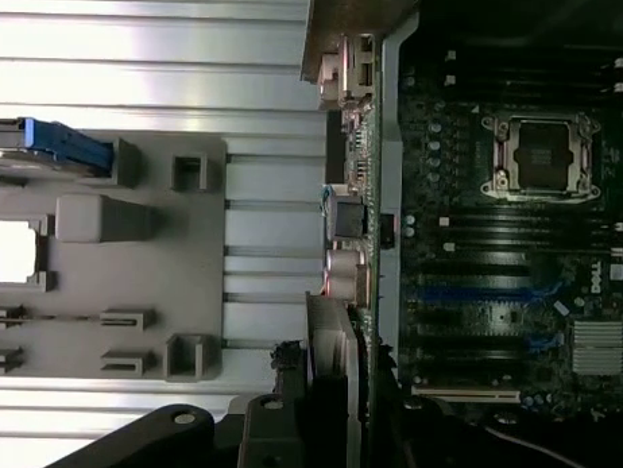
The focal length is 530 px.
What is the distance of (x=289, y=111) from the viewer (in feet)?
1.496

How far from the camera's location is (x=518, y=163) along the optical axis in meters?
0.442

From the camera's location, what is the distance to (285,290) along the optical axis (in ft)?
1.503

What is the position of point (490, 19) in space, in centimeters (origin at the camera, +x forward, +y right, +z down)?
(38.5, 13.2, -15.8)

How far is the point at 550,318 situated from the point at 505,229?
0.084 metres

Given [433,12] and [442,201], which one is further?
[442,201]

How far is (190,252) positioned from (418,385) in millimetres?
219

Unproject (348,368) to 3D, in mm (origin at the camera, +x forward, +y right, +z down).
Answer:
(127, 9, 32)

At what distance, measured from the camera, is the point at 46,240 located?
17.56 inches

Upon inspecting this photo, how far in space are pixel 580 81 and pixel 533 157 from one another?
0.077 m

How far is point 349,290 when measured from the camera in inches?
5.95

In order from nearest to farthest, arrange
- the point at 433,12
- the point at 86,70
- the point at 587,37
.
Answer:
the point at 433,12
the point at 587,37
the point at 86,70

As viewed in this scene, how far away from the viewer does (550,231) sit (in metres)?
0.445

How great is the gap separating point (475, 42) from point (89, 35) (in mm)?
330

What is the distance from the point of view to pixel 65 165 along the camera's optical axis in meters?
0.354

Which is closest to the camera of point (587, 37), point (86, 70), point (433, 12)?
point (433, 12)

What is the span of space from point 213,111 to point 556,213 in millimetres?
303

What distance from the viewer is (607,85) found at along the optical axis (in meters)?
0.442

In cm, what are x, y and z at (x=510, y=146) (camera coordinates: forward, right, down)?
(44.2, 16.6, -7.3)

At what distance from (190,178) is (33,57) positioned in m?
0.184

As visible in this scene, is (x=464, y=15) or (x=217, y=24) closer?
(x=464, y=15)

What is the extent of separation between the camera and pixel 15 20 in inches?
17.83

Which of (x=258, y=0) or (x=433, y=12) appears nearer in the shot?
(x=433, y=12)
